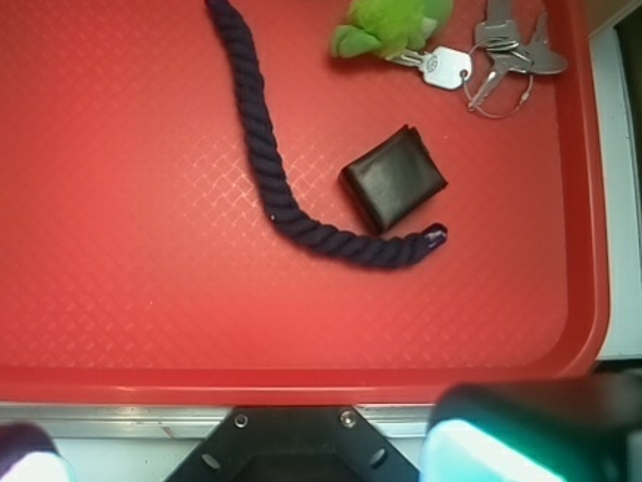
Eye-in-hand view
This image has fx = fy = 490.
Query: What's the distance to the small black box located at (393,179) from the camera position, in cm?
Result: 27 cm
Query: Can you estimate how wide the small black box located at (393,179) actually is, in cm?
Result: 5 cm
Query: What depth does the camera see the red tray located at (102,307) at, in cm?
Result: 29 cm
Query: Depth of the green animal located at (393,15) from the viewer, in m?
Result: 0.26 m
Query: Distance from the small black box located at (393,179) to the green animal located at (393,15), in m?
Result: 0.09 m
